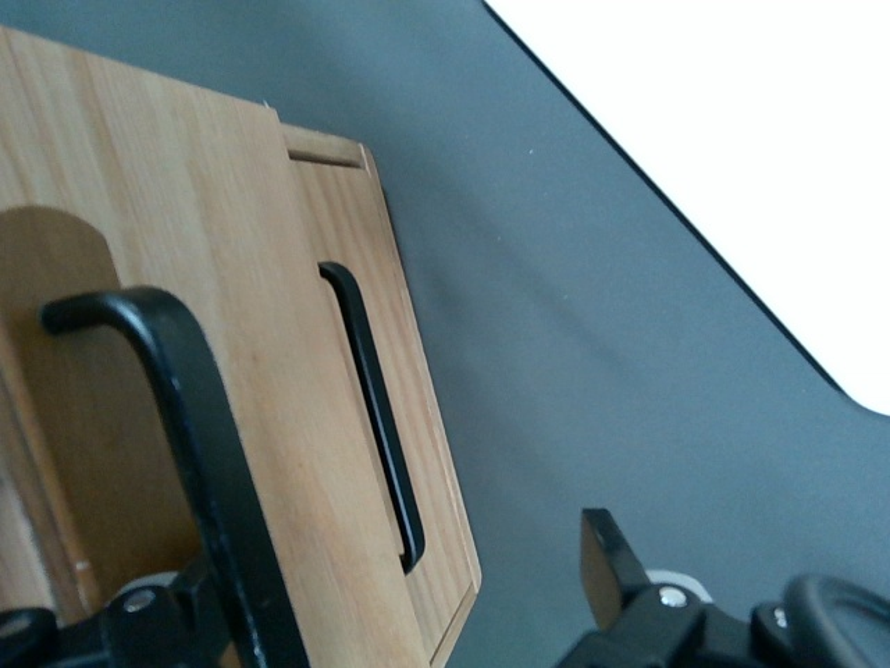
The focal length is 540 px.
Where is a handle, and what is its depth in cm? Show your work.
Pixel: (341, 279)
Edges: (334, 261), (418, 559)
Apparent size = √((418 - 334)² + (559 - 261)²) = 310 px
True size ≈ 15.8 cm
Distance = focal length · true size / apparent size = 540 · 15.8 / 310 = 27.5 cm
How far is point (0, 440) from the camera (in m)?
0.115
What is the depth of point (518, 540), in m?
0.408
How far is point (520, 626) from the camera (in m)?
0.424
